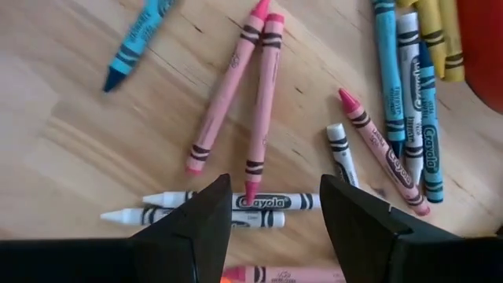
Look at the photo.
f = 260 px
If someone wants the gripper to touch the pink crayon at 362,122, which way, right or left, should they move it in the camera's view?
right

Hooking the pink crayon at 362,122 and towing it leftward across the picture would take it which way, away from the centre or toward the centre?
toward the centre

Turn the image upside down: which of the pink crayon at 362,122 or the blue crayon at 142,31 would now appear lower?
the blue crayon

